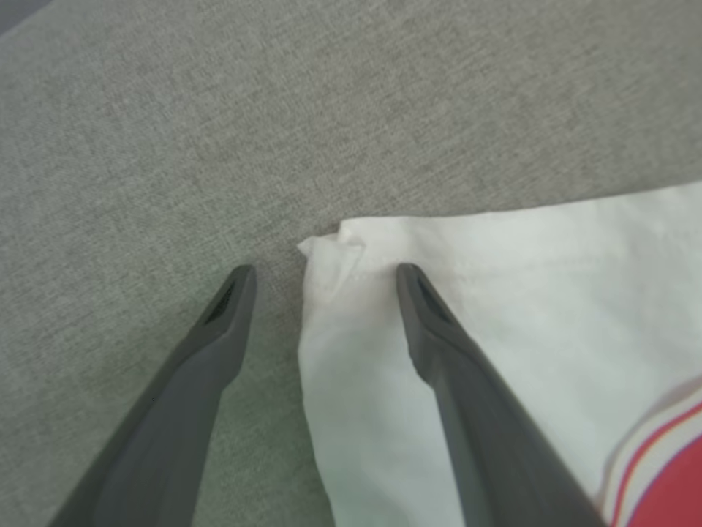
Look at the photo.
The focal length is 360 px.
[request] What distance is the point at (104, 125) from the camera at?
[reply] 3.9 in
[request] Please estimate how far the point at (180, 386) lies from the point at (145, 94).
[reply] 3.4 in
[request] Distance from the point at (447, 45) to the point at (684, 353)?
[reply] 4.4 in
[request] The point at (684, 353) and the point at (180, 386): which is further from the camera?
[reply] the point at (684, 353)
[request] Let me know the depth of the point at (145, 94).
[reply] 3.9 in
[request] Depth reading at the point at (447, 45)?
[reply] 4.2 in
[request] What's the distance from my viewpoint to the point at (371, 183)?
[reply] 4.1 in
